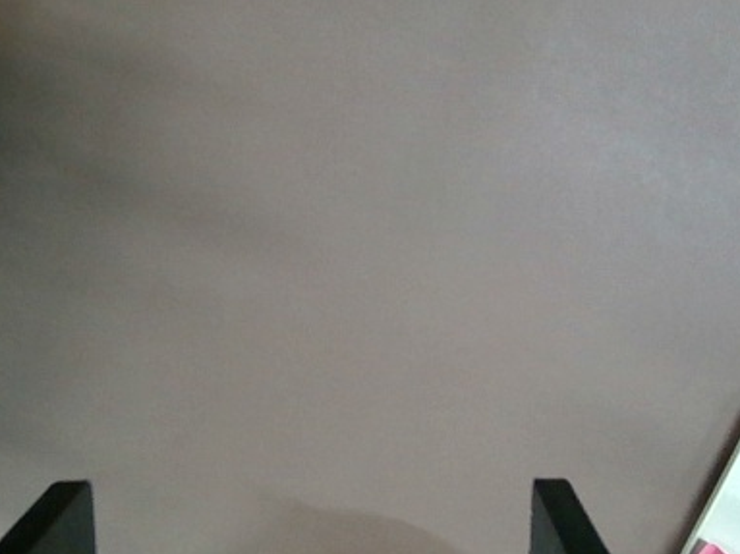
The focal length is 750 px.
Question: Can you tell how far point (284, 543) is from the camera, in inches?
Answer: 23.3

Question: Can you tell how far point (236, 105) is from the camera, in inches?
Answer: 20.2

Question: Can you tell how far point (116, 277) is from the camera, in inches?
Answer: 21.7

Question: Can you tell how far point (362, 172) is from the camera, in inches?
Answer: 20.4

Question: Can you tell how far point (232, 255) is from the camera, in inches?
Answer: 21.2

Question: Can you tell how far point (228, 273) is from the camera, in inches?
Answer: 21.3

